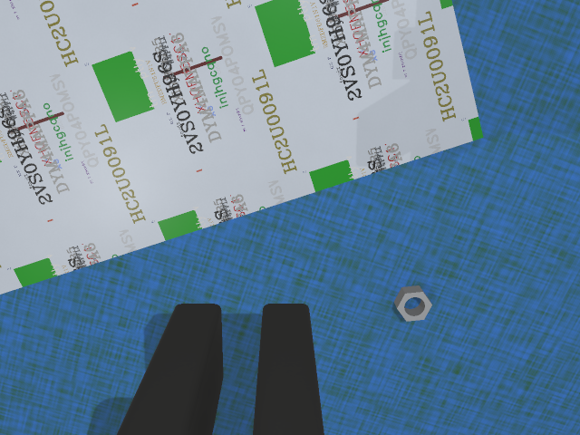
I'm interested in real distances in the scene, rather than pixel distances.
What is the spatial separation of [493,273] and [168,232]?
17.2 cm

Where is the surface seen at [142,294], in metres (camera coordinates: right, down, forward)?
(-0.078, 0.041, 0.285)

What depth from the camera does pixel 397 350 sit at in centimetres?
29.6

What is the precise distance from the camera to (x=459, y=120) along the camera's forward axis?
260 mm

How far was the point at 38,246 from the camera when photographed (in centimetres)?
27.7

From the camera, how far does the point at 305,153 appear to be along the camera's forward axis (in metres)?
0.264

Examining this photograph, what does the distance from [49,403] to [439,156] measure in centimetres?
25.4

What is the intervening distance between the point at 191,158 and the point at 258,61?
0.057 m

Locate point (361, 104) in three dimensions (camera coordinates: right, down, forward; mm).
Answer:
(34, -54, 258)

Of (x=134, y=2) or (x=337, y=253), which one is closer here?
(x=134, y=2)

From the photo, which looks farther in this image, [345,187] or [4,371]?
[4,371]

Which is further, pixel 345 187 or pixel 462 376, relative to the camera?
pixel 462 376

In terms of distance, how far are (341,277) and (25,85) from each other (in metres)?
0.182

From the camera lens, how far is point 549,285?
28.5 centimetres

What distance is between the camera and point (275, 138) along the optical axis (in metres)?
0.262

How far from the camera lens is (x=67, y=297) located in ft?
0.936

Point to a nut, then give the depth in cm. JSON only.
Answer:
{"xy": [416, 311], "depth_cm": 28.5}

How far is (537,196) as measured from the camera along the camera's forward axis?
272 millimetres
